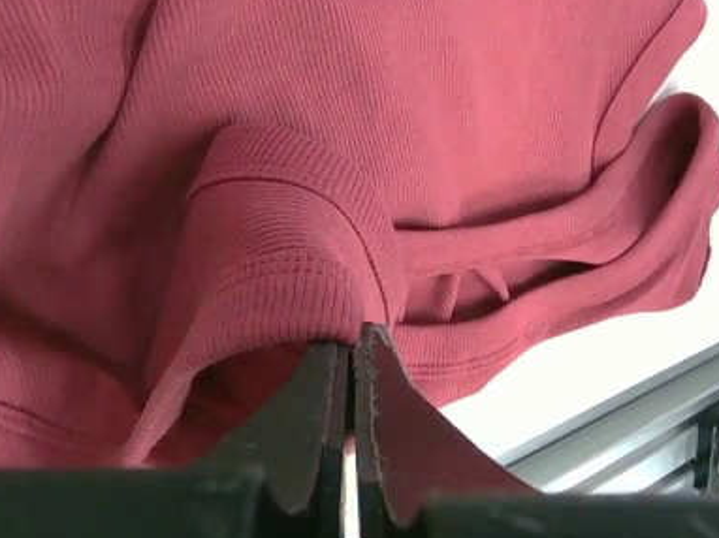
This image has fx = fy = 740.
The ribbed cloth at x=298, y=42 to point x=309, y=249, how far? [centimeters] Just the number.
6.5

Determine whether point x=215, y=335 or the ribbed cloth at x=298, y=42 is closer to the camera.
point x=215, y=335

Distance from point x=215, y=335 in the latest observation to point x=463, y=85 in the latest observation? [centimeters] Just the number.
13.7

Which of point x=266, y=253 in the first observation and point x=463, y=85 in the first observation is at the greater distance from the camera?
point x=463, y=85 in the first observation

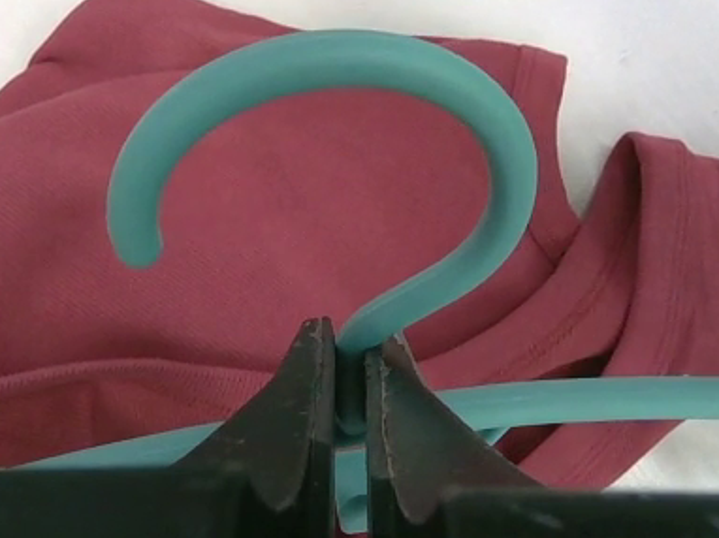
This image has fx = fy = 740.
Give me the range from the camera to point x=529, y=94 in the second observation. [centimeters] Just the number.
28.1

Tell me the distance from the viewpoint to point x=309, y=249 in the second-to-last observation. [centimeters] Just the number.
14.6

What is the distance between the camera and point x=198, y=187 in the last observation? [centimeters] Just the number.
24.7

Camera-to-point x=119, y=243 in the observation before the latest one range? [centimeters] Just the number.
18.7

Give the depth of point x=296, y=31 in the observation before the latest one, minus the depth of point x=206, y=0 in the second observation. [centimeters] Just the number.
-11.3

